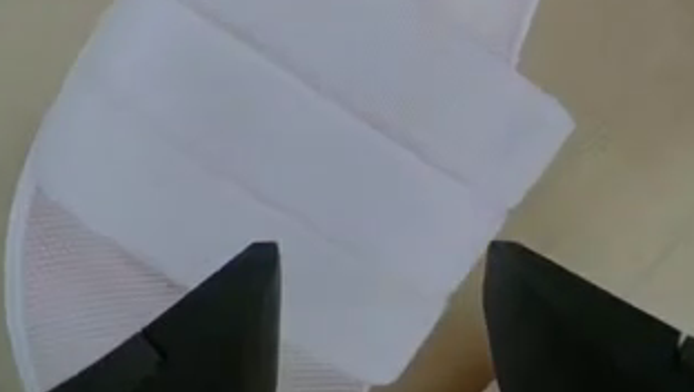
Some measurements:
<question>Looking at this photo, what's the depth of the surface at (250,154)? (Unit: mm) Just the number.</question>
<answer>140</answer>
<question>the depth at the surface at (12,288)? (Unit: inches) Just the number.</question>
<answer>6.6</answer>
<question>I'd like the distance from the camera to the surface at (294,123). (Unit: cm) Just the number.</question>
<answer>13.9</answer>
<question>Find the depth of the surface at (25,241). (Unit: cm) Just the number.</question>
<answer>16.8</answer>
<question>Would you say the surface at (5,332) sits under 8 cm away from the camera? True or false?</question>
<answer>False.</answer>
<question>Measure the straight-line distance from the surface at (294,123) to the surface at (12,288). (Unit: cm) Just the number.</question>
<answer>8.4</answer>
